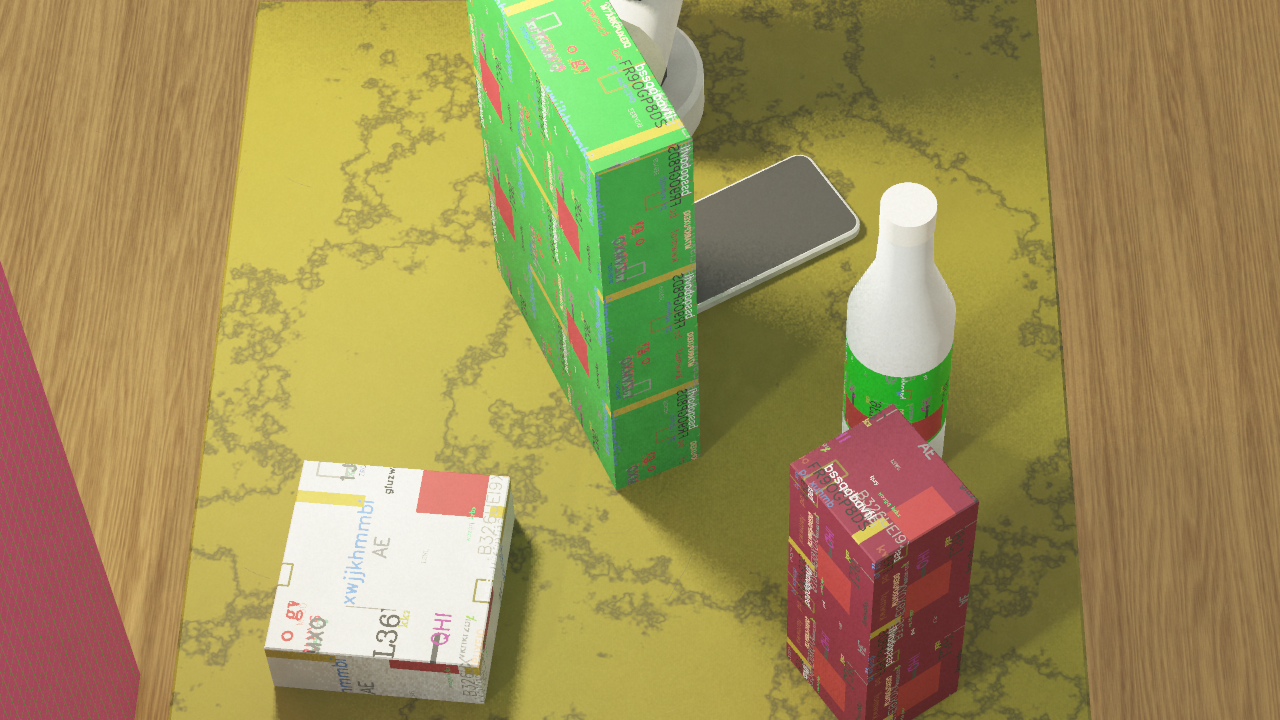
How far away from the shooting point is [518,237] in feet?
5.76

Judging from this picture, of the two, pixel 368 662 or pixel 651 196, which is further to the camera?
pixel 368 662

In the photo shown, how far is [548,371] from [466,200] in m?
0.14

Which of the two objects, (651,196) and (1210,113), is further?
(1210,113)

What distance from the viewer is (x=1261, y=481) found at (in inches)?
112.07

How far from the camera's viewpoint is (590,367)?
1.70m

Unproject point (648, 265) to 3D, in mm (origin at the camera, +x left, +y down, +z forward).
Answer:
(-5, -50, 1595)

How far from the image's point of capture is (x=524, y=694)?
167.9cm

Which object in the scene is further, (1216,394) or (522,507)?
(1216,394)

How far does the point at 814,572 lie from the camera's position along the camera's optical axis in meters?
1.58

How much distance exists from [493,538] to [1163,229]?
1489 millimetres

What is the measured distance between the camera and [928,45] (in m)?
1.95

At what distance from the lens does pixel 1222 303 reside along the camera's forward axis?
2969 mm

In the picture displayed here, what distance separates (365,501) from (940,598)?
1.133 feet

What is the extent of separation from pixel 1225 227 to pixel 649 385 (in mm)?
1470

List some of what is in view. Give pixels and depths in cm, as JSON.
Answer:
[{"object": "box", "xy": [878, 570], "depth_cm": 149.8}]

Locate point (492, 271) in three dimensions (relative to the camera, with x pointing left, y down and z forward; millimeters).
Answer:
(91, -55, 1851)

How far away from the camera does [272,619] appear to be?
1.66m
